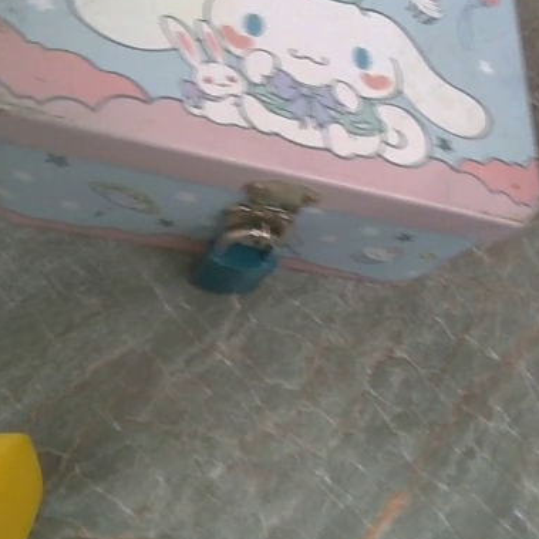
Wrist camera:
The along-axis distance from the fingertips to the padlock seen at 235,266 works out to 97 mm.
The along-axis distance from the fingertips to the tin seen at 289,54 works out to 101 mm.
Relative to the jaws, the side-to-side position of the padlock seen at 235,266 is 27 mm left.
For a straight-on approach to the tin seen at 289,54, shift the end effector 8 mm left and 54 mm up.
